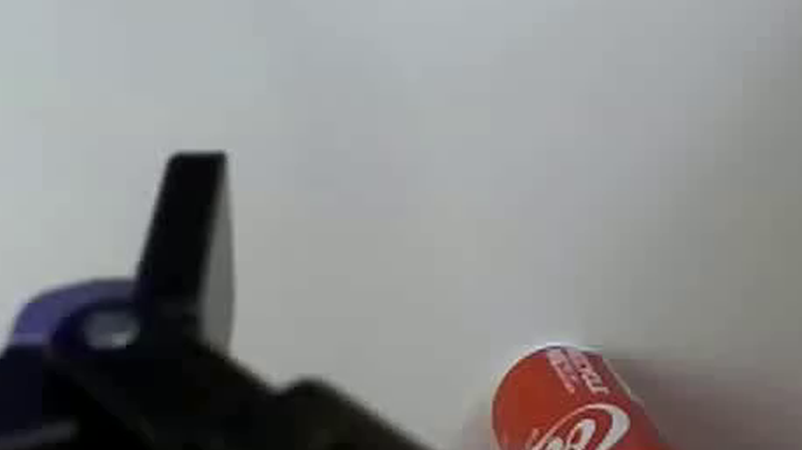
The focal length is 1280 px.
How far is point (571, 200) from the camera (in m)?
0.50
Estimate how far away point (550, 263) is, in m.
0.50
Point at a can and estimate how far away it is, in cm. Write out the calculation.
Location: (575, 426)
Edges: (492, 420), (638, 402)
Size in pixels = sqrt((638 - 492)^2 + (420 - 402)^2) = 147 px
Physical size ≈ 5.4 cm
Distance from the camera = focal length * physical size / size in pixels = 1280 * 5.4 / 147 = 47.0 cm
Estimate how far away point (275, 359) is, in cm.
49.6
